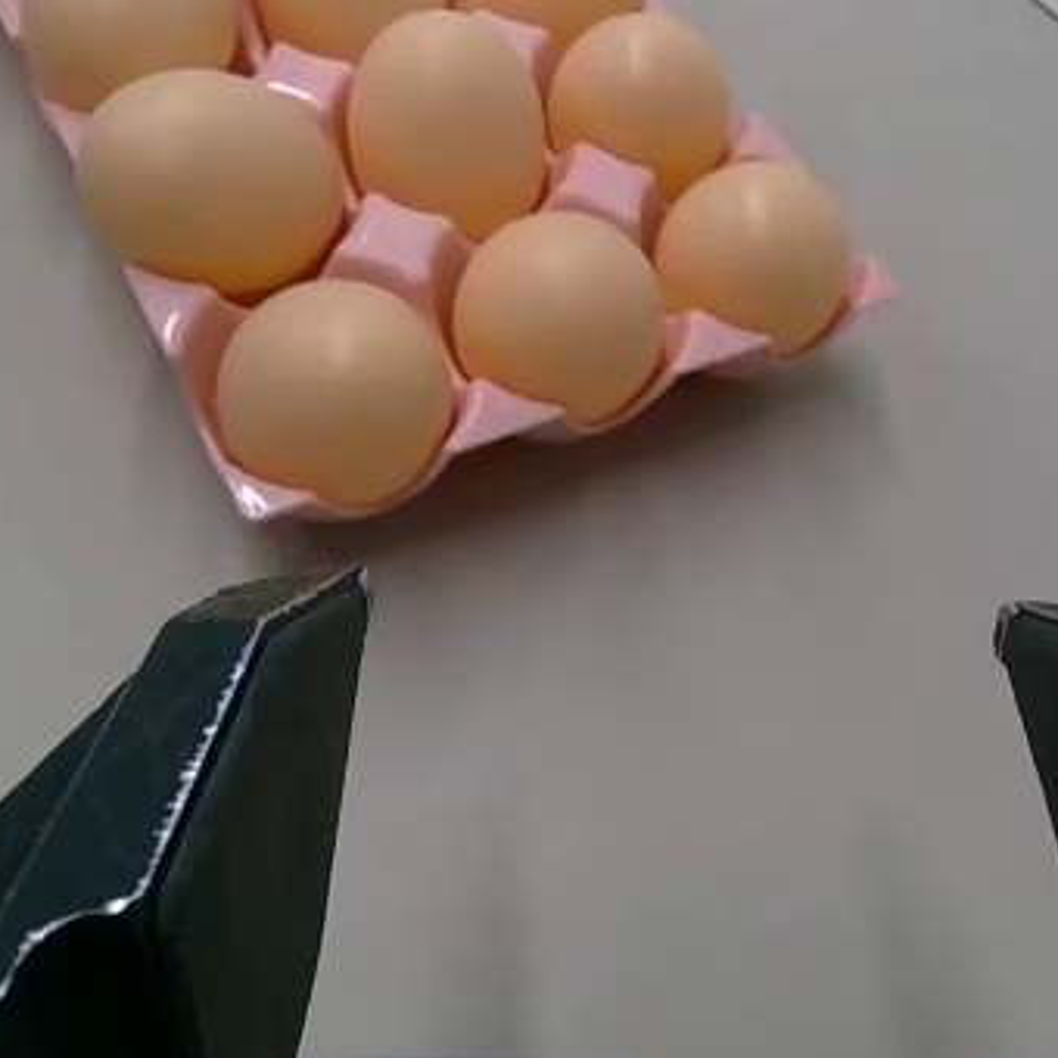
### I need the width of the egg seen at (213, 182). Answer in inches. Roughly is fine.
about 2in

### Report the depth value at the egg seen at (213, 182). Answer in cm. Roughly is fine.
about 22cm

